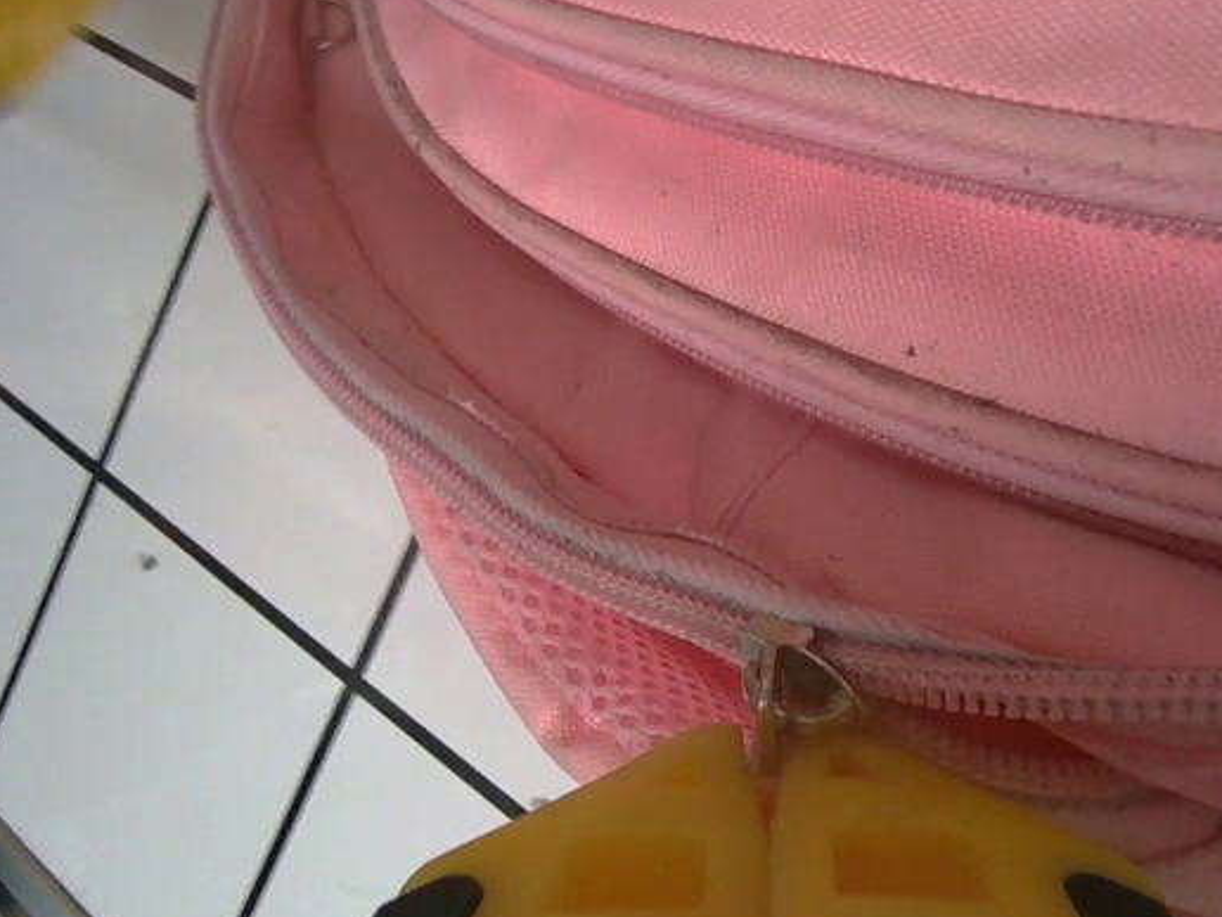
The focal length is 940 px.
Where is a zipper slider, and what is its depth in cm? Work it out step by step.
Position in the image: (799, 695)
Endpoints: (744, 631), (808, 736)
Span in the image = sqrt((808 - 744)^2 + (736 - 631)^2) = 123 px
Physical span: about 1.2 cm
Depth = focal length * physical span / span in the image = 940 * 1.2 / 123 = 9.2 cm
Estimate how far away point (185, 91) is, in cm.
23.8
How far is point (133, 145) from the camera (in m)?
0.244
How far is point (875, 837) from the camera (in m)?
0.070
